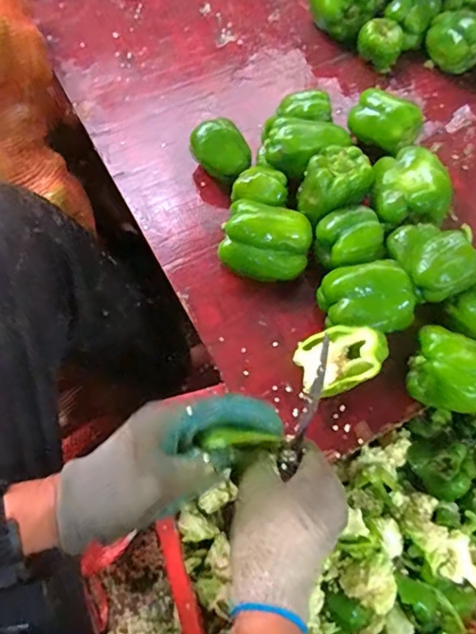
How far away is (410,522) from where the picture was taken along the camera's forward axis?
21.32 inches

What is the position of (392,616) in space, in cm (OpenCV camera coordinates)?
(15.8, 30.7, 52.9)

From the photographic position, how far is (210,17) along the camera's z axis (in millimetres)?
753

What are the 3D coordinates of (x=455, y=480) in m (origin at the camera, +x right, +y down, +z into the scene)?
(0.240, 0.180, 0.570)

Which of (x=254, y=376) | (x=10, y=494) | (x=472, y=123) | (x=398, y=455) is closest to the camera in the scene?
(x=10, y=494)

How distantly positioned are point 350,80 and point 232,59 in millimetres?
173

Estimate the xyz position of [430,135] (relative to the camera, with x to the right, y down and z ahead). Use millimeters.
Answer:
(247, -232, 659)

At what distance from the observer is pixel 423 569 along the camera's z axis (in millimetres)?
534

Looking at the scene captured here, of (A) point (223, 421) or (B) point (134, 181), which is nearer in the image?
(A) point (223, 421)

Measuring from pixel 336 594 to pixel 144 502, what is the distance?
0.26 metres

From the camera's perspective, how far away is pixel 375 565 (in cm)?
50.6

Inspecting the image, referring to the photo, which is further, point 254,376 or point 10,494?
point 254,376

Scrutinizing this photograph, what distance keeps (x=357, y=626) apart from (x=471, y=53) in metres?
0.70

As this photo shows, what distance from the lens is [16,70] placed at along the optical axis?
0.63m

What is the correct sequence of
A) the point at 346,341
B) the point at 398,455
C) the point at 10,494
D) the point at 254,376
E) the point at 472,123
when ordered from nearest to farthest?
1. the point at 10,494
2. the point at 346,341
3. the point at 254,376
4. the point at 398,455
5. the point at 472,123

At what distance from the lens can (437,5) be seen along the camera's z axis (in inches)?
28.01

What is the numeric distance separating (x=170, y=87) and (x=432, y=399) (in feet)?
1.69

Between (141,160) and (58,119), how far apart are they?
0.16 m

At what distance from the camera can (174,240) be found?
1.966ft

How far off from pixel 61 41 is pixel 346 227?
0.49 m

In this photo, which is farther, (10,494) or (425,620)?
(425,620)

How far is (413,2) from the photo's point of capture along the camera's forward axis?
0.71 metres

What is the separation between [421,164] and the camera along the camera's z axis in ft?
1.84
